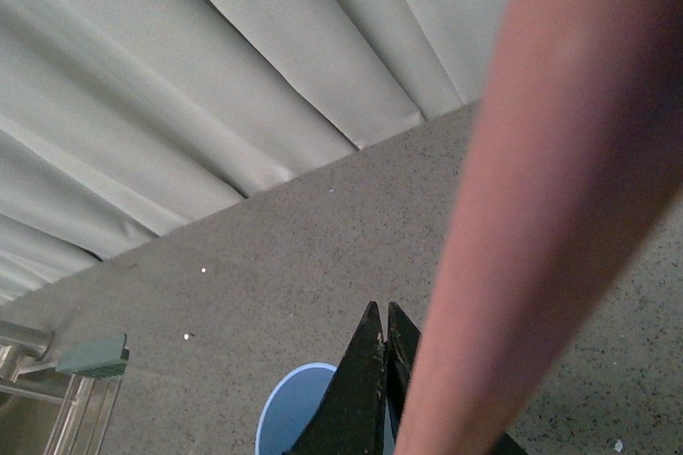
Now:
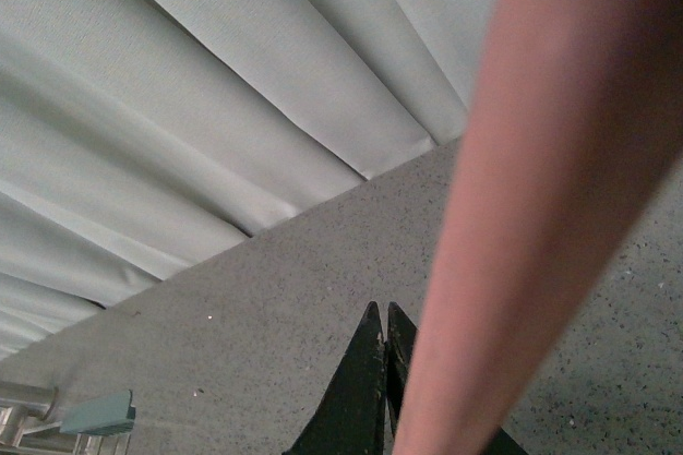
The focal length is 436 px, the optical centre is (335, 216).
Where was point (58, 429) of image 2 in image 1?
[53, 369]
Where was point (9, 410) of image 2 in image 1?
[8, 348]
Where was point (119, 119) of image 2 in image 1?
[131, 74]
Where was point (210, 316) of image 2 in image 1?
[203, 269]
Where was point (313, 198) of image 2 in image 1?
[308, 163]
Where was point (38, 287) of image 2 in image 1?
[40, 235]
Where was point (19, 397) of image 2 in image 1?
[17, 337]
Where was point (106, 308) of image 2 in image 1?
[103, 260]
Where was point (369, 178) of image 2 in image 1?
[361, 147]
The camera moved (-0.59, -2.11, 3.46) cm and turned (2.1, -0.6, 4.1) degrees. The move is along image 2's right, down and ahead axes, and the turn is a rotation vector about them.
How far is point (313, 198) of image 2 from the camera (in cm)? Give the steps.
Same point in image 1: (308, 163)
Lens distortion: small
Corrected for the turn = (308, 163) rotated by (-2.1, 0.6, -4.1) degrees = (310, 181)
Parallax in y = 181 − 198 = -17 px
Pixels from centre = 181 − 216 = -35 px
Depth = (focal length × move down − pixels from centre × move ahead) / parallax = (436 × (-2.11) − (-35) × 3.46) / (-17) = (-919.96 − (-121.1)) / (-17) = -798.86 / (-17) = 47.0 cm
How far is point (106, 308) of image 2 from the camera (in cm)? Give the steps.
Same point in image 1: (103, 260)
Lens distortion: small
Corrected for the turn = (103, 260) rotated by (-2.1, 0.6, -4.1) degrees = (112, 292)
Parallax in y = 292 − 308 = -16 px
Pixels from centre = 292 − 216 = 76 px
Depth = (focal length × move down − pixels from centre × move ahead) / parallax = (436 × (-2.11) − 76 × 3.46) / (-16) = (-919.96 − 262.96) / (-16) = -1182.92 / (-16) = 73.9 cm
